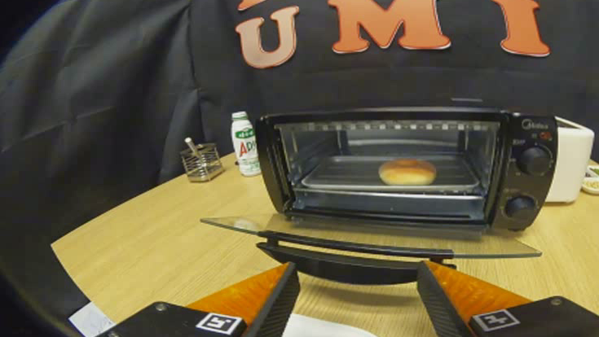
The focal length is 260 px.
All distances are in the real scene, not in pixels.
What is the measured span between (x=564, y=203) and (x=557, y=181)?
64 mm

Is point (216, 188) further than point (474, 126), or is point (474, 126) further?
point (216, 188)

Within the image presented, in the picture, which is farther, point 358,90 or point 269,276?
point 358,90

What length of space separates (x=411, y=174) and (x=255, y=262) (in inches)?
9.88

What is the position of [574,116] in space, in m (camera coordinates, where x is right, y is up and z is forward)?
(0.857, 0.203, 0.462)

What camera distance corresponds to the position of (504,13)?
1.517ft

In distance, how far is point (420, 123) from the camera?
0.851ft

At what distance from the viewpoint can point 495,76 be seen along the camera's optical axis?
576 mm

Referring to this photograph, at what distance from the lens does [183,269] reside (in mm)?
328

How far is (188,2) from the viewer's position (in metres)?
0.965

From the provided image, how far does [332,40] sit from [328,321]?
2.907ft

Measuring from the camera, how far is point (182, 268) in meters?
0.332

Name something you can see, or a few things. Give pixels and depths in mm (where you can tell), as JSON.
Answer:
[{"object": "metal tray", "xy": [335, 177], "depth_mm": 400}, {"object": "dark curved door handle", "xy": [352, 264]}, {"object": "round golden bun", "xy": [407, 172], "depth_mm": 328}]

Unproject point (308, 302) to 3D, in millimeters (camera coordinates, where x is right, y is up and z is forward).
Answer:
(2, -162, 244)

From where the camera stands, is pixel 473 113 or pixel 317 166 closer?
pixel 473 113

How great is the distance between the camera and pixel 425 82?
2.297ft

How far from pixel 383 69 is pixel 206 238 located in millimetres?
731

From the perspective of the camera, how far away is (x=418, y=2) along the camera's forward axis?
1.934 ft
